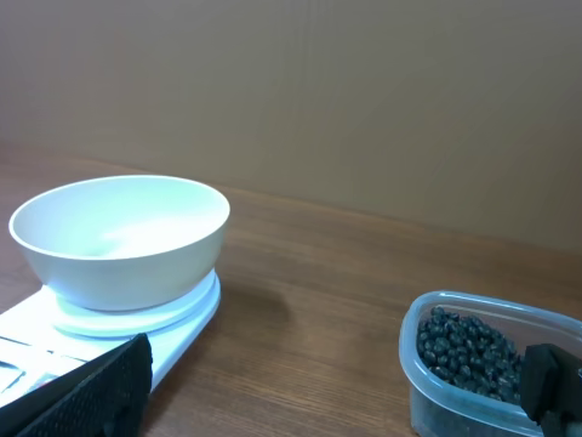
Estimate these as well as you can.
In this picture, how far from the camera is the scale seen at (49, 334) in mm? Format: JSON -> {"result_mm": 304}
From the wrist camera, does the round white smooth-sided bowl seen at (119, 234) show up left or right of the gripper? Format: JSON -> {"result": "left"}
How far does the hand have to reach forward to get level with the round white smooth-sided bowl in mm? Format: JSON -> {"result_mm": 283}
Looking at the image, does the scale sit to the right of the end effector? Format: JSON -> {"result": false}
